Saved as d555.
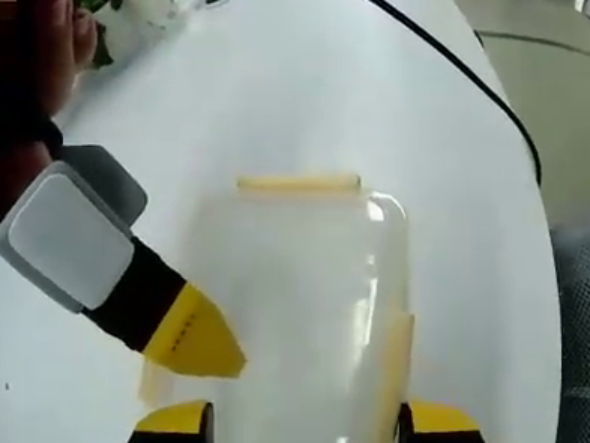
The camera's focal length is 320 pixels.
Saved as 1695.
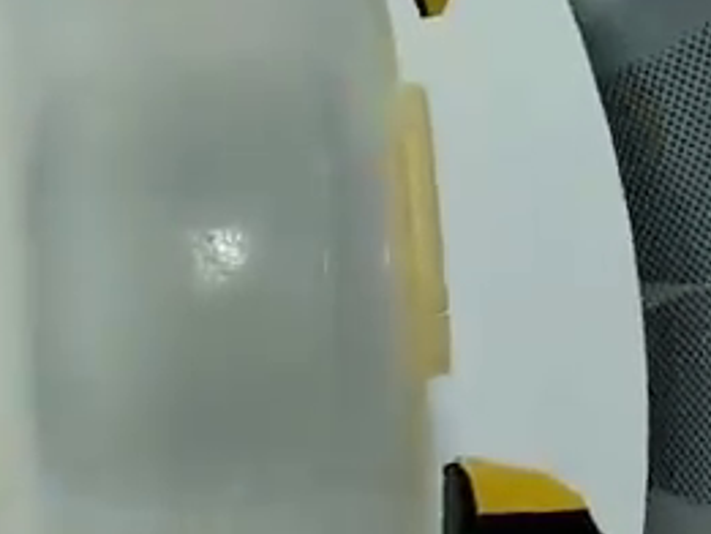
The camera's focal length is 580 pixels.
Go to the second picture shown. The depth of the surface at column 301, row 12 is 19.6 centimeters.
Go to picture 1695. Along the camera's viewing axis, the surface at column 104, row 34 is 18.2 centimeters out.
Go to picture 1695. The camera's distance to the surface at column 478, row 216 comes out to 20.1 centimeters.
